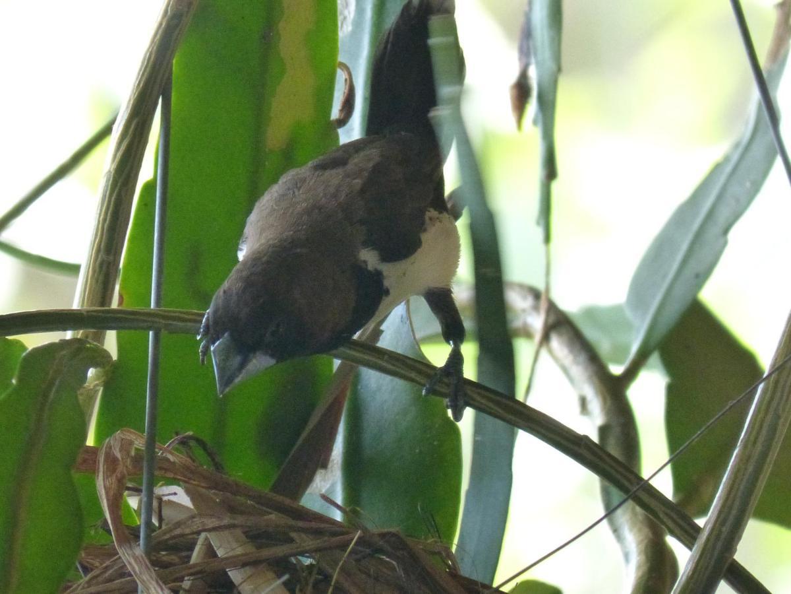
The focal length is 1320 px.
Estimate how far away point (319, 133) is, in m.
0.36
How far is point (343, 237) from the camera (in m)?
0.36
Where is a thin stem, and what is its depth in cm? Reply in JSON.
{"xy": [155, 336], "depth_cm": 26.4}
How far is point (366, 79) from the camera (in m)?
0.40
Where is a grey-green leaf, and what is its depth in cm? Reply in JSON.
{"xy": [401, 449], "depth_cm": 33.6}
